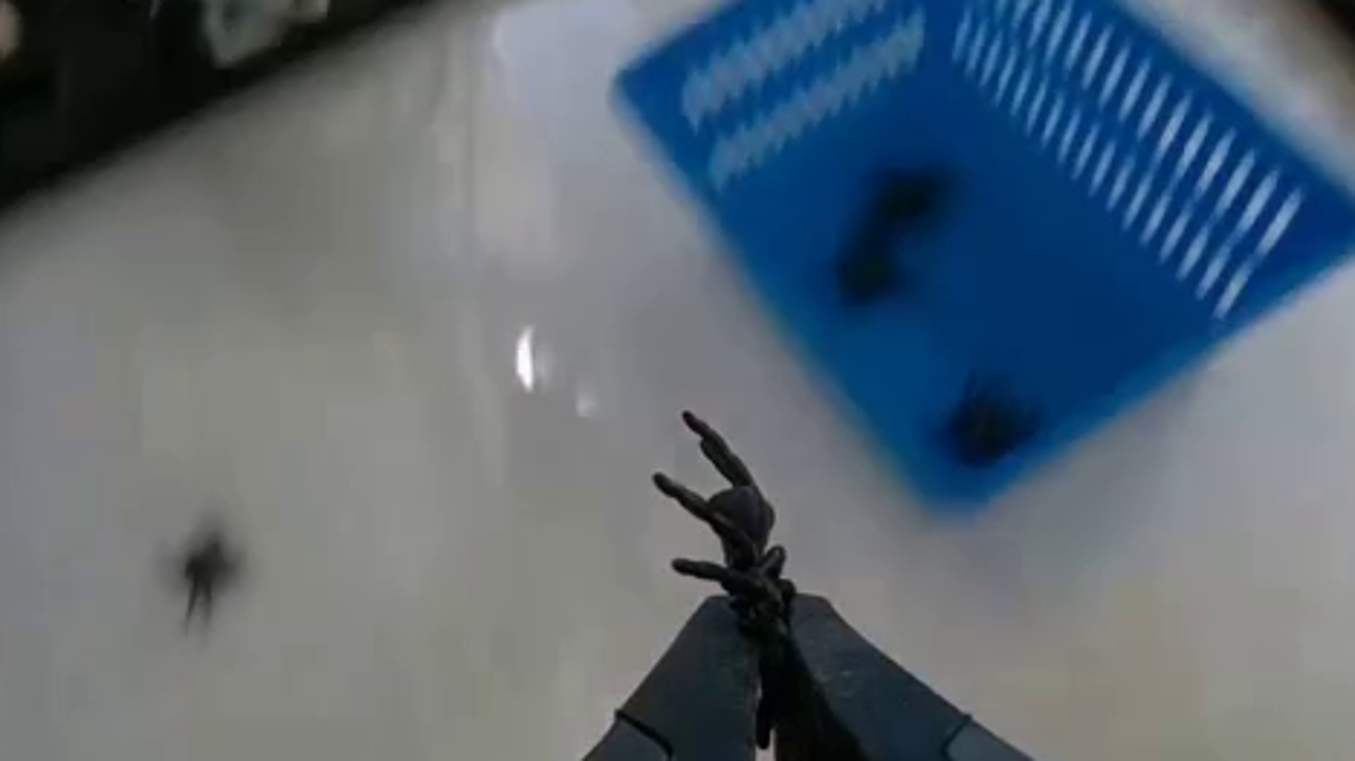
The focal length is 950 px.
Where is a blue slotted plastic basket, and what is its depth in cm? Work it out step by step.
Position in the image: (1139, 221)
Edges: (776, 309), (1166, 39)
Apparent span = √((1166 - 776)² + (309 - 39)²) = 474 px
Physical span ≈ 11.8 cm
Distance = focal length · physical span / apparent span = 950 · 11.8 / 474 = 23.6 cm
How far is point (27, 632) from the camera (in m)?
0.307
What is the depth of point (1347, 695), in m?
0.215
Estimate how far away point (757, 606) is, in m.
0.103
